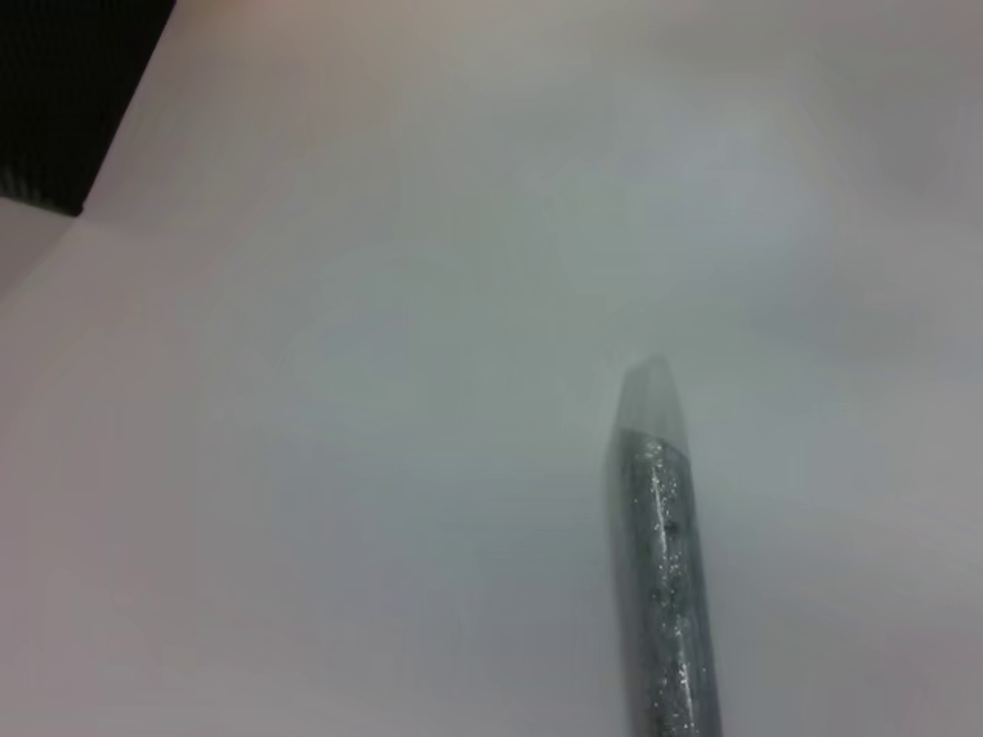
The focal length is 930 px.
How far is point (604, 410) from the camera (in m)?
0.205
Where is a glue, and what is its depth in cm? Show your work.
Position in the image: (664, 568)
Edges: (621, 554), (699, 546)
Apparent size = sqrt((699 - 621)**2 + (554 - 546)**2) = 78 px
Physical size ~ 1.6 cm
Distance = focal length * physical size / apparent size = 930 * 1.6 / 78 = 19.1 cm
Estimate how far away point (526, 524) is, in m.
0.201
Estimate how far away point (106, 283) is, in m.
0.225
